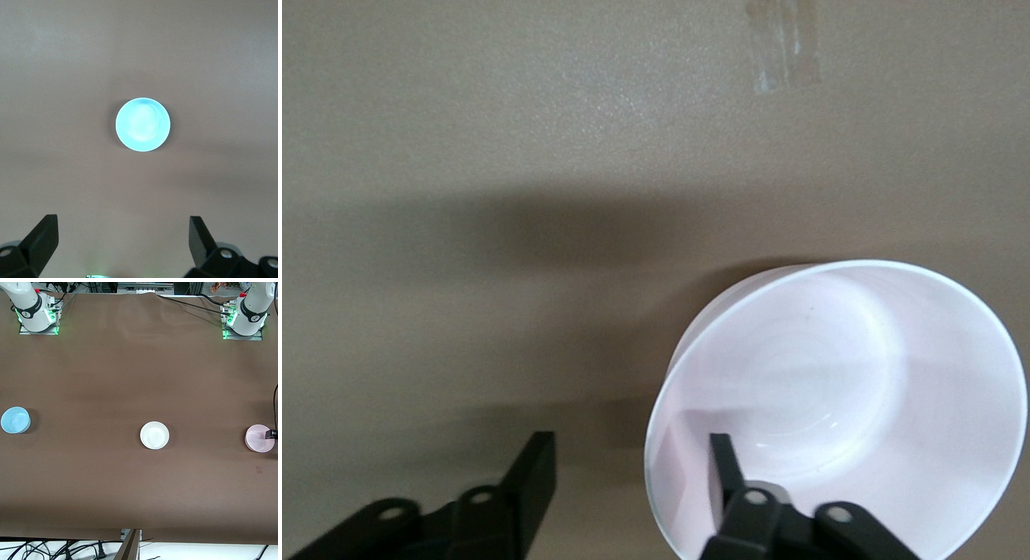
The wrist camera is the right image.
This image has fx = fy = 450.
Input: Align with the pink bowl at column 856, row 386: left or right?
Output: The answer is right.
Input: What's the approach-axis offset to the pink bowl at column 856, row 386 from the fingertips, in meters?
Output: 0.011 m forward.
